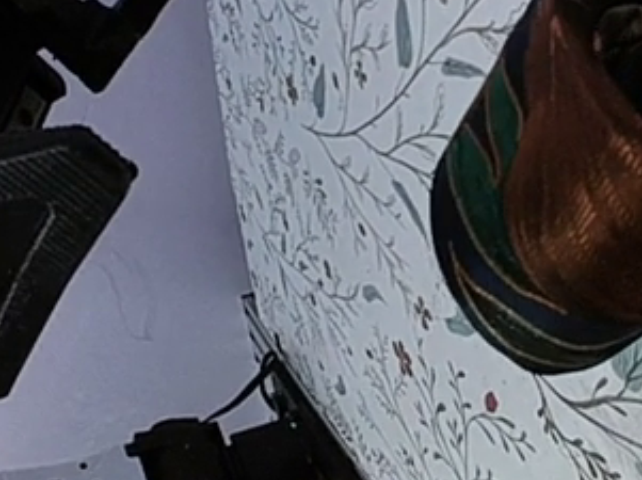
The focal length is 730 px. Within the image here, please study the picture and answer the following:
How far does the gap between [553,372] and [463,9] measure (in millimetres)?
131

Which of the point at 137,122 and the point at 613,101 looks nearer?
the point at 613,101

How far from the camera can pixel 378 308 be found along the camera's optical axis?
35.7cm

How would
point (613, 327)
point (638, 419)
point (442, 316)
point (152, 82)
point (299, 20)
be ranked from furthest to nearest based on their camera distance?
point (152, 82)
point (299, 20)
point (442, 316)
point (638, 419)
point (613, 327)

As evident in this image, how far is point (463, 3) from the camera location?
0.684 ft

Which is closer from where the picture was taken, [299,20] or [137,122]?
[299,20]

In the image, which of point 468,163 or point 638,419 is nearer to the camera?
point 468,163

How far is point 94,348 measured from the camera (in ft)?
2.418

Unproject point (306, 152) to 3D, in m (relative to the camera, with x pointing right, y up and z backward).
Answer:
(-0.008, 0.049, -0.407)

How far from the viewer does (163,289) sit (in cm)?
74.0

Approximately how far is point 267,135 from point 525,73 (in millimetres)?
387

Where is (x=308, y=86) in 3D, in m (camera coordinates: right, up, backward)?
(-0.007, 0.079, -0.373)

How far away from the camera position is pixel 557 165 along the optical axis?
0.305ft

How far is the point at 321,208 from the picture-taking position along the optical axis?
1.329 ft

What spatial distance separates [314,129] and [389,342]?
0.118 meters

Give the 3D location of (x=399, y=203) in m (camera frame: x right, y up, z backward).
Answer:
(0.032, 0.015, -0.295)

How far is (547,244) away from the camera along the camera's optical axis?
9.7cm

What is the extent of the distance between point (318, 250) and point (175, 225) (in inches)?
12.64

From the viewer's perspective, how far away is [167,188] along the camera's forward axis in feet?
2.307

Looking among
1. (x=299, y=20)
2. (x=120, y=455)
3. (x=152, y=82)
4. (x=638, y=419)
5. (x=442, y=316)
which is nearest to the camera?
(x=638, y=419)

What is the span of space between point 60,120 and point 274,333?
27.8 centimetres

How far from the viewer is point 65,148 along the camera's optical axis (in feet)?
0.363
